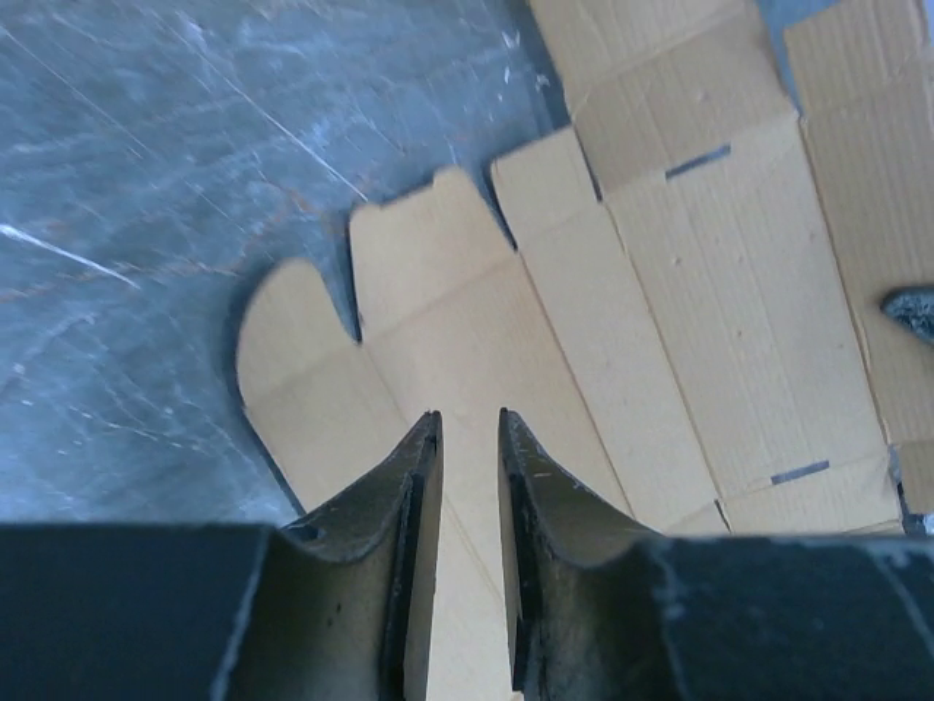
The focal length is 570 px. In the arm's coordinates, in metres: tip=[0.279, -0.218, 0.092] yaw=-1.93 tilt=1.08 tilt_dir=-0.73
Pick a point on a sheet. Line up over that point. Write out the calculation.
Sheet: at (701, 262)
Spot straight below the gripper: (347, 422)
Offset right in the image ≈ 0.160 m
Offset up in the image ≈ 0.075 m
Image right, in the arm's axes = (cos(yaw), sin(yaw)) = (cos(-1.93), sin(-1.93)) = (-0.352, -0.936)
Image up, in the arm's axes = (-sin(yaw), cos(yaw)) = (0.936, -0.352)
Move = offset right * image right + offset up * image up = 0.160 * (-0.352, -0.936) + 0.075 * (0.936, -0.352) = (0.014, -0.176) m
Target = tip + move = (0.279, -0.218) + (0.014, -0.176) = (0.293, -0.394) m
Distance to move = sqrt(0.014^2 + (-0.176)^2) = 0.177 m
Lined up before moving (within 0.02 m)? 0.177 >= 0.02, so no
